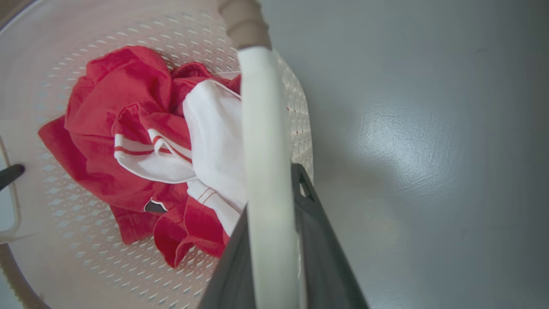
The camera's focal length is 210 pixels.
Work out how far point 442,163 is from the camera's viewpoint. 16.1 cm
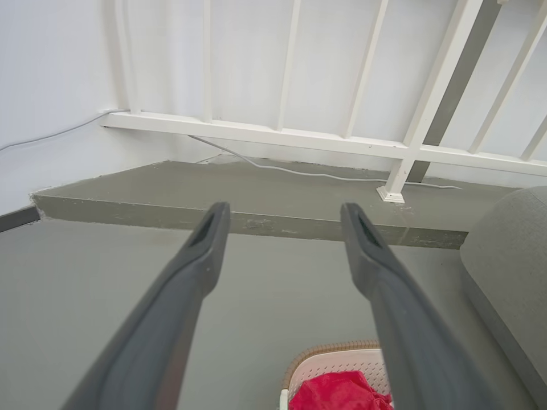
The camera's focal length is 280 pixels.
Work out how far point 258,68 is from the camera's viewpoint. 86.1 cm
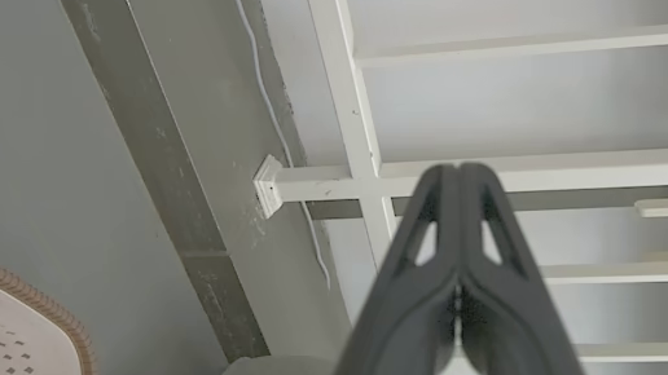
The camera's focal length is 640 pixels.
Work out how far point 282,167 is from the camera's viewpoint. 105.6 cm
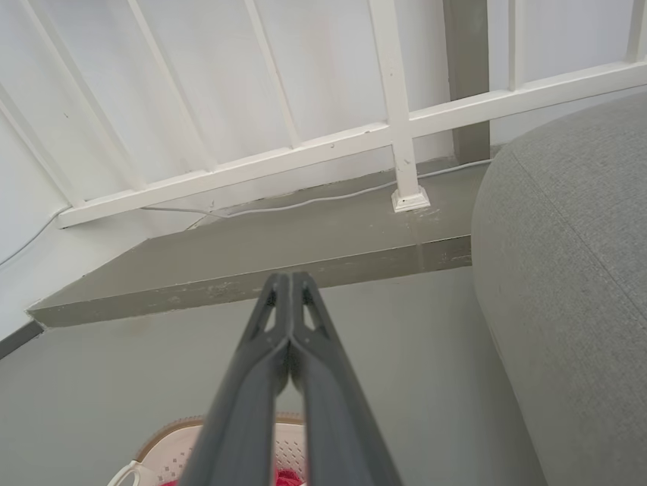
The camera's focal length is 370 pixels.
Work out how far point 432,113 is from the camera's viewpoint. 70.2 cm
